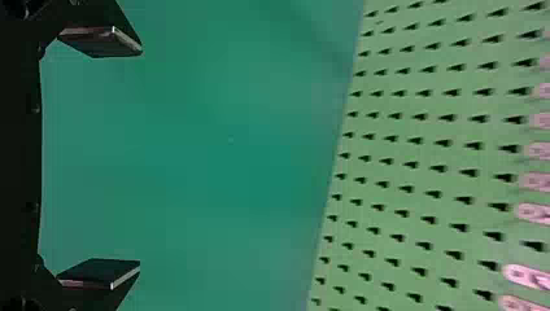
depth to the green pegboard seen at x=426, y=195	543 millimeters
